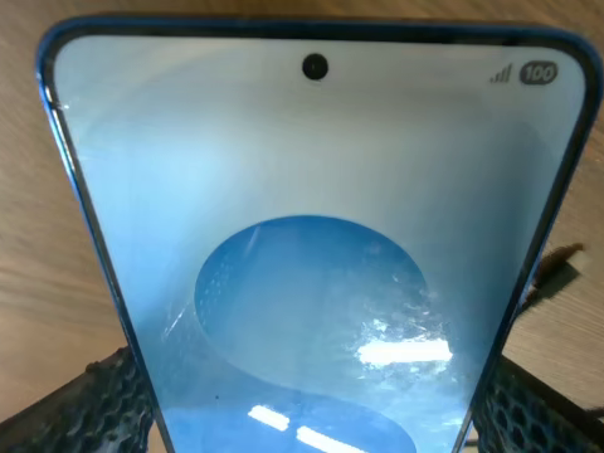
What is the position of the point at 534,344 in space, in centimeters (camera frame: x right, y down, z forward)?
(12.5, 6.3, 21.2)

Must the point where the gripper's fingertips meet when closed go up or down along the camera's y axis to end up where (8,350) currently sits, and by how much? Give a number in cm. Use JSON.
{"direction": "down", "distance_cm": 2.6}

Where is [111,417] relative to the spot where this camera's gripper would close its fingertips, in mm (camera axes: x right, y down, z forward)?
(-44, 6, -8)

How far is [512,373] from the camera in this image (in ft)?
0.28

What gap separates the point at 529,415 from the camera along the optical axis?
0.08 meters

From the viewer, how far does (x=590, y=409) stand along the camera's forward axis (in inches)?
9.91

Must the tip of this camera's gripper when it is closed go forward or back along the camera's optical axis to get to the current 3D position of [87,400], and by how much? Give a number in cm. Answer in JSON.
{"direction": "back", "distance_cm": 1.7}

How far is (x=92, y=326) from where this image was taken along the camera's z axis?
194 millimetres

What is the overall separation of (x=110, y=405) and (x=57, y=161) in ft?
0.32

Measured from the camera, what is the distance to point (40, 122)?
5.49 inches

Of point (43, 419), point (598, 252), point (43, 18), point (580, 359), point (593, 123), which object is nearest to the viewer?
point (43, 419)

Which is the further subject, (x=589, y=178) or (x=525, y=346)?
(x=525, y=346)

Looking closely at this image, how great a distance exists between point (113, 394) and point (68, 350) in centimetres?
13.8

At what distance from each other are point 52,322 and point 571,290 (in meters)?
0.25

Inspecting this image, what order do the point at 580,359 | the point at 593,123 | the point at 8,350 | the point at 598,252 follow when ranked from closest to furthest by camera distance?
the point at 593,123 → the point at 598,252 → the point at 8,350 → the point at 580,359

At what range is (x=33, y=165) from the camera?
0.15 meters

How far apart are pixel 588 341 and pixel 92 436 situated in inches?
9.41

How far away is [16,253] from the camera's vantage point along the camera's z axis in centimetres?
16.9

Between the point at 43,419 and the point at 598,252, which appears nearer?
the point at 43,419

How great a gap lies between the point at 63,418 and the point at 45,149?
4.17 inches

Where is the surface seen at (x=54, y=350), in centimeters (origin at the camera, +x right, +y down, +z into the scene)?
(-12.0, 6.0, 20.3)

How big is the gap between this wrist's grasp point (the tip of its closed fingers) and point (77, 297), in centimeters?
13.5

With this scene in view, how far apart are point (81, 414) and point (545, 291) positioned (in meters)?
0.19

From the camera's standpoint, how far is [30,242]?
0.17 meters

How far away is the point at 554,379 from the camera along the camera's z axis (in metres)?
0.23

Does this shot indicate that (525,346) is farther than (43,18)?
Yes

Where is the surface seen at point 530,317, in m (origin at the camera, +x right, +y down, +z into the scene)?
(0.116, 0.046, 0.201)
